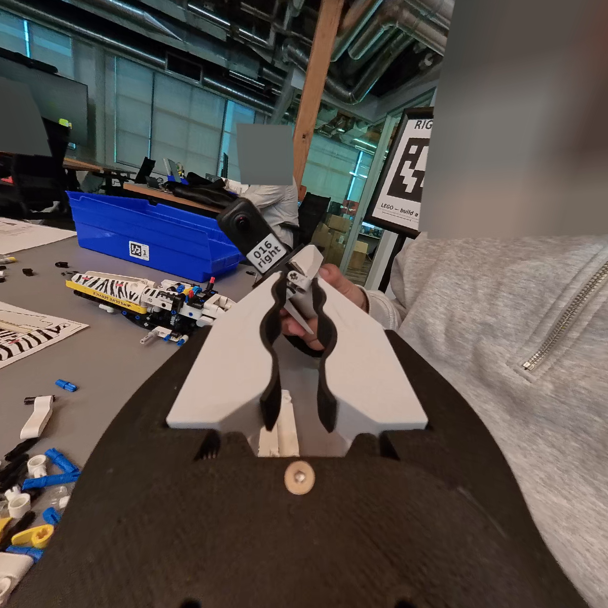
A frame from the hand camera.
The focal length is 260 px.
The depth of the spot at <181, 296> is 28.9 cm.
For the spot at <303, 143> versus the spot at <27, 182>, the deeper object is the spot at <303, 143>.
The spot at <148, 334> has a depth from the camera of 28.7 cm.
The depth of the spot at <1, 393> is 19.1 cm.
